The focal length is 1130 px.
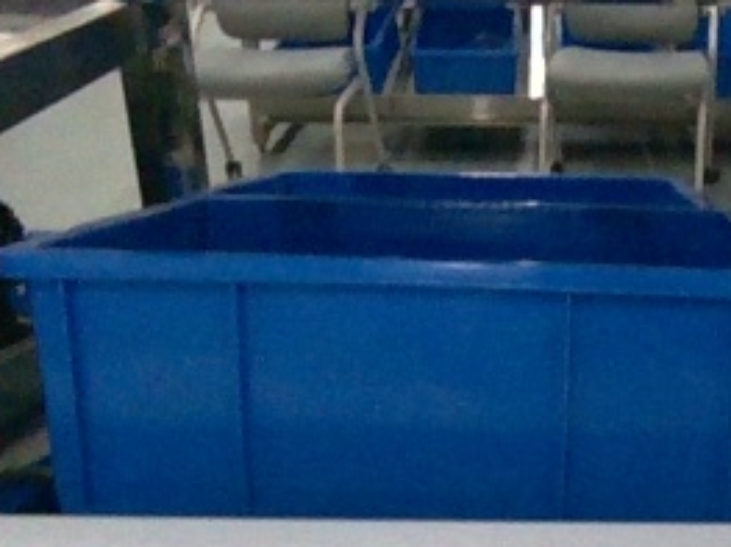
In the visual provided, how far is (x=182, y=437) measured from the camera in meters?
0.676

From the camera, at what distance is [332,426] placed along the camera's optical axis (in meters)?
0.659

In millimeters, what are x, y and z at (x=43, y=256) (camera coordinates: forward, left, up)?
(663, 175, 7)

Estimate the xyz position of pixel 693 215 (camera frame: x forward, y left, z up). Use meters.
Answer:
(0.931, -0.278, 0.052)

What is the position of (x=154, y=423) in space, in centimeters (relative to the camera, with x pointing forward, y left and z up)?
(67.8, 12.1, -8.9)

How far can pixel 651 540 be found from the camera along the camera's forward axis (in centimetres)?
55.6

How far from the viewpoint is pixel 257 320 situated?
0.652 meters

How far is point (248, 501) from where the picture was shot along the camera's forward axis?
67.6cm

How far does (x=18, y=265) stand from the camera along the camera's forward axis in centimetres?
66.5

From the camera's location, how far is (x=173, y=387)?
0.671m

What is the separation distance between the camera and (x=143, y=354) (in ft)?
2.199

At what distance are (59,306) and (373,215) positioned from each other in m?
0.366

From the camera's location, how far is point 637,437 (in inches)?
24.73
